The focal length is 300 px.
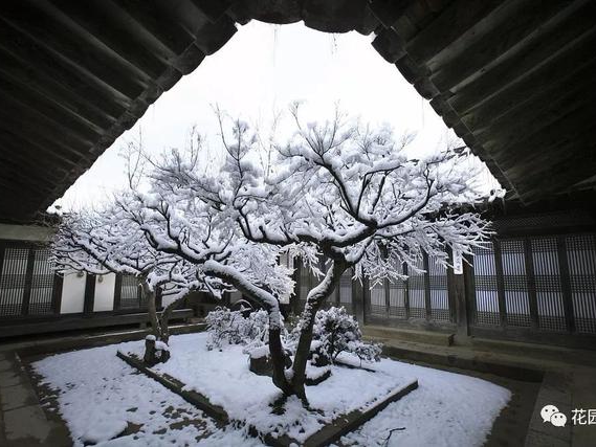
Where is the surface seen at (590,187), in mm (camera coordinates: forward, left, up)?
(6911, -6901, 834)

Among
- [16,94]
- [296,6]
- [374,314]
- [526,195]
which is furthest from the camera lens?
[374,314]

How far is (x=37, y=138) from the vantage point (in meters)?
3.63

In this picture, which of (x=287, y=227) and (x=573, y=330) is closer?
(x=287, y=227)

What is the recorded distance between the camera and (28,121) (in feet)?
10.9

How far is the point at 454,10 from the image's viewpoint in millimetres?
2211

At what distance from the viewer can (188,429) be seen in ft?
17.0

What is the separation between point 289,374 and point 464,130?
15.8 feet

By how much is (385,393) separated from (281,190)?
4.79m

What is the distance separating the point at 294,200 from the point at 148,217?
3247 mm

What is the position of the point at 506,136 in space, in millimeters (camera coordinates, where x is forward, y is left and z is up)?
(3940, -2783, 1155)

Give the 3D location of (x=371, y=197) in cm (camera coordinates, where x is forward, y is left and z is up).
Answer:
(607, -149, 52)

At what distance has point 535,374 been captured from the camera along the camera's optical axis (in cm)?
709

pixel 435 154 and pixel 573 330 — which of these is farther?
pixel 573 330

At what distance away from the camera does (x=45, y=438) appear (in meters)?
4.08

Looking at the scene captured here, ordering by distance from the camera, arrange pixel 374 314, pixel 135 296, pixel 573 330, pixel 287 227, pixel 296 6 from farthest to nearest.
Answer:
pixel 135 296 > pixel 374 314 > pixel 573 330 > pixel 287 227 > pixel 296 6

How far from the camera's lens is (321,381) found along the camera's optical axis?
264 inches

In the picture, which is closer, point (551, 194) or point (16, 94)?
point (16, 94)

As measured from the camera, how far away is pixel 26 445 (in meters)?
3.87

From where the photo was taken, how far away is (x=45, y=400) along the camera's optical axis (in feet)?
21.6

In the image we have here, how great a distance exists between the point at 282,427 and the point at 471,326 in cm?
791

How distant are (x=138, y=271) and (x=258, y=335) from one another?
4460 mm

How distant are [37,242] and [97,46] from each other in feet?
43.1
